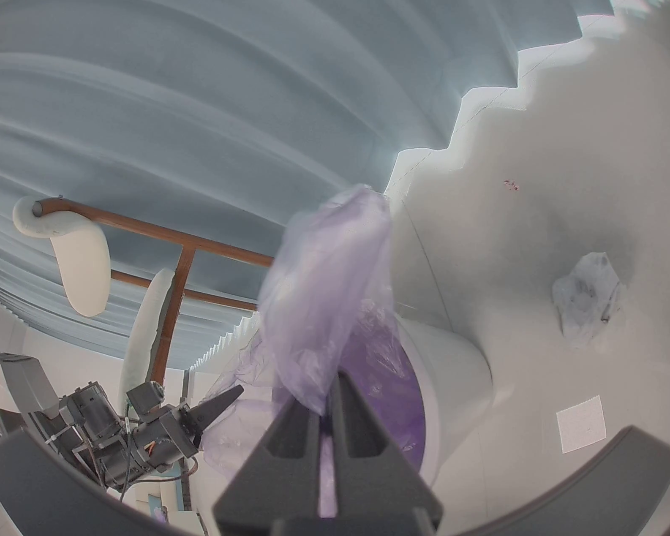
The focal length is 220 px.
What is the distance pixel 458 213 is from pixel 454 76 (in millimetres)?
302

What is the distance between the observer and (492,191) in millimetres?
338

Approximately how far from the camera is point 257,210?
1.686 feet

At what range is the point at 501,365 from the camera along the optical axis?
26.4cm

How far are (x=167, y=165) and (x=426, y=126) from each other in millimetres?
546

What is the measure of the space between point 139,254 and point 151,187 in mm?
242

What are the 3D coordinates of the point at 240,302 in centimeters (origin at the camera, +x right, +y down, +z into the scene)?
(-36.4, 13.4, 80.1)

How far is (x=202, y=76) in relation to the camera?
0.833 feet

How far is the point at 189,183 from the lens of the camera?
406 millimetres

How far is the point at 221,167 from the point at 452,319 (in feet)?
1.846

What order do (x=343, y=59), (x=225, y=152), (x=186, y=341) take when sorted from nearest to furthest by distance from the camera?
1. (x=343, y=59)
2. (x=225, y=152)
3. (x=186, y=341)

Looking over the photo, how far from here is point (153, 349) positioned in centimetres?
29.7

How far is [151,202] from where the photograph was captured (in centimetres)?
46.8

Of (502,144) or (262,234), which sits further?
(262,234)

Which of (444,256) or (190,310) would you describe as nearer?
(444,256)

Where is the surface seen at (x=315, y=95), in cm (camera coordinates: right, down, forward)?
(-3.6, -32.6, 34.4)

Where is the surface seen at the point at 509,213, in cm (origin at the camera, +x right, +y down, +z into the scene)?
(29.7, -8.9, 30.7)

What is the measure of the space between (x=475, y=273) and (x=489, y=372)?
162 millimetres

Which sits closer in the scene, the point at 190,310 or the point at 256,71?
the point at 256,71

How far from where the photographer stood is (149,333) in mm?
284

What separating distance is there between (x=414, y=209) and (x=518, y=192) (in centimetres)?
22.5

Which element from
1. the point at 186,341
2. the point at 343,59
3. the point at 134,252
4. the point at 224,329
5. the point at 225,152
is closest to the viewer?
the point at 343,59

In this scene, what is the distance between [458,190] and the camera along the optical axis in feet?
1.309
